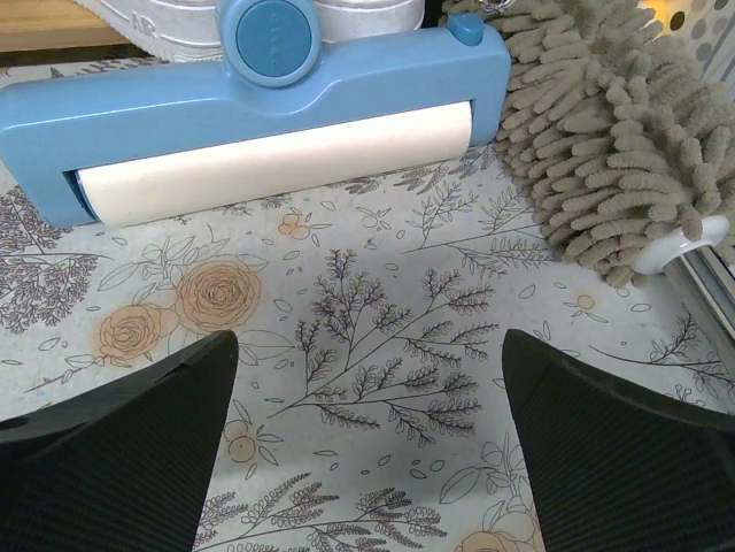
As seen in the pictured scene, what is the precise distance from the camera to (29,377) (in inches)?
7.16

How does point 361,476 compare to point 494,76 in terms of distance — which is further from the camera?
point 494,76

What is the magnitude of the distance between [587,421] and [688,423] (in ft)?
0.076

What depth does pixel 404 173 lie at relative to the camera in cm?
25.1

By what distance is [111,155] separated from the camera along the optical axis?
0.604ft

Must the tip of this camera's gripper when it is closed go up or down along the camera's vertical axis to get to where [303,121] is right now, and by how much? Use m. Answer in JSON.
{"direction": "up", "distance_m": 0.091}

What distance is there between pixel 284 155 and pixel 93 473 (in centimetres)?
16.2

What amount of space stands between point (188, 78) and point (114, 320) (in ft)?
0.357

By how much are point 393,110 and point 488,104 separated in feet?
0.170

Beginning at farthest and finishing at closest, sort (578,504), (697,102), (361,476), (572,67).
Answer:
(572,67)
(697,102)
(361,476)
(578,504)

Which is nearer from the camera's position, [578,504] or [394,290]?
[578,504]

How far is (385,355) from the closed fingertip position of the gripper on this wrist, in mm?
51

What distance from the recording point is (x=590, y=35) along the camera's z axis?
0.224 meters

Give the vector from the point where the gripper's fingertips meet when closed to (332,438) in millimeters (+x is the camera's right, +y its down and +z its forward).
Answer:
(-15, 44, 30)

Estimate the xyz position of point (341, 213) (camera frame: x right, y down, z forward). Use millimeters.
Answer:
(-14, -36, 235)

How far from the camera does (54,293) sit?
0.659ft

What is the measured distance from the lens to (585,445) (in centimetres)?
9.1

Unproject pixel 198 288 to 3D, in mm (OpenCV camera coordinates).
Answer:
(-80, 3, 208)

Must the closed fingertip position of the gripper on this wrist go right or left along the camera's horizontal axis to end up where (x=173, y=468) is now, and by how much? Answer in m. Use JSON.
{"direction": "left", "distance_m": 0.044}

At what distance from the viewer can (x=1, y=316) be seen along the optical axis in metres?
0.194

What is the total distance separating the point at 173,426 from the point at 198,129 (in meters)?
0.134

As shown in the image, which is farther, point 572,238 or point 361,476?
point 572,238

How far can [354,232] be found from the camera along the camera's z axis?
0.753 feet

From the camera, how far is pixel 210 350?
124 millimetres

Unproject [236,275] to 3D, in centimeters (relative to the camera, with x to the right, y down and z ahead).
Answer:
(-6.3, -0.3, 21.3)

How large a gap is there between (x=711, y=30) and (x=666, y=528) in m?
0.368

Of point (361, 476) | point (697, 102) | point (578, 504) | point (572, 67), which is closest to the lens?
point (578, 504)
